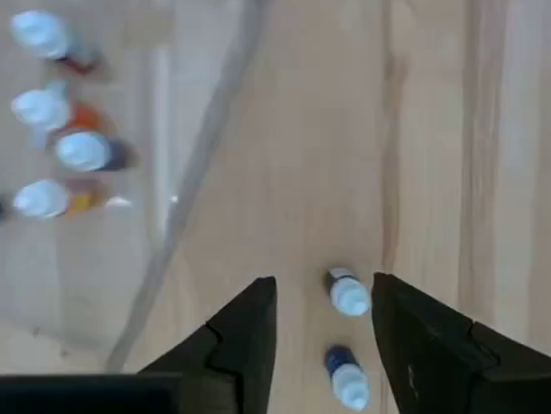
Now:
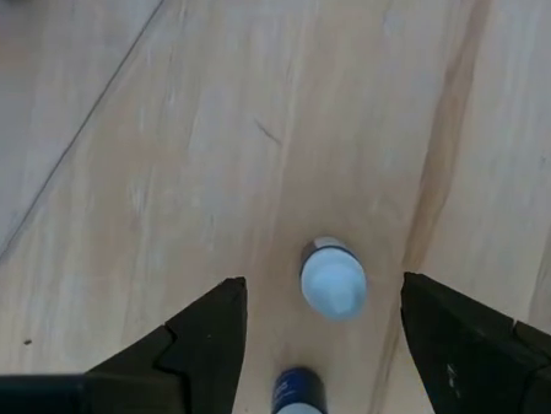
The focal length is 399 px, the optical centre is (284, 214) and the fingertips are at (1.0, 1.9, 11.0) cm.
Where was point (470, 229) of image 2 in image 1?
[415, 248]
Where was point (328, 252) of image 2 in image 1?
[344, 280]
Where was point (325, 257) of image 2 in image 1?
[343, 283]
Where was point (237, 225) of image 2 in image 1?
[281, 268]
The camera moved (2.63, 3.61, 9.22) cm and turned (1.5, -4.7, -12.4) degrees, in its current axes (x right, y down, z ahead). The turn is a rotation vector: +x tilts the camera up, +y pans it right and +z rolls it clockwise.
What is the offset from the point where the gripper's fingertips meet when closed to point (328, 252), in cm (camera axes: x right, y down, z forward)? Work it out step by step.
Match in image 1: (344, 280)
Lens distortion: small
With the camera's turn undone = (344, 280) rotated by (-1.5, 4.7, 12.4) degrees = (361, 307)
Disparity in y = 307 - 252 = 55 px
Pixels from centre = 307 - 214 = 93 px
Depth = (focal length × move down - pixels from centre × move ahead) / disparity = (399 × 3.61 - 93 × 9.22) / 55 = (1440.39 - 857.46) / 55 = 582.93 / 55 = 10.6 cm
Right of the camera = (x - centre x) × depth / focal length = (328 - 284) × 10.6 / 399 = 1.2 cm
Down from the camera = (y - centre y) × depth / focal length = (252 - 214) × 10.6 / 399 = 1.0 cm
From the fingertips = (right, down, depth) - fingertips = (1.2, 1.0, 10.6) - (1.0, 1.9, 11.0) = (0.2, -0.9, -0.4) cm
Between the fingers? yes
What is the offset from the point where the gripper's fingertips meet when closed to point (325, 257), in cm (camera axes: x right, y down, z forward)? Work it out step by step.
Match in image 1: (343, 283)
Lens distortion: small
With the camera's turn undone = (343, 283) rotated by (-1.5, 4.7, 12.4) degrees = (359, 310)
Disparity in y = 310 - 257 = 53 px
Pixels from centre = 310 - 214 = 96 px
Depth = (focal length × move down - pixels from centre × move ahead) / disparity = (399 × 3.61 - 96 × 9.22) / 53 = (1440.39 - 885.12) / 53 = 555.27 / 53 = 10.5 cm
Right of the camera = (x - centre x) × depth / focal length = (325 - 284) × 10.5 / 399 = 1.1 cm
Down from the camera = (y - centre y) × depth / focal length = (257 - 214) × 10.5 / 399 = 1.1 cm
From the fingertips = (right, down, depth) - fingertips = (1.1, 1.1, 10.5) - (1.0, 1.9, 11.0) = (0.1, -0.8, -0.5) cm
Between the fingers? yes
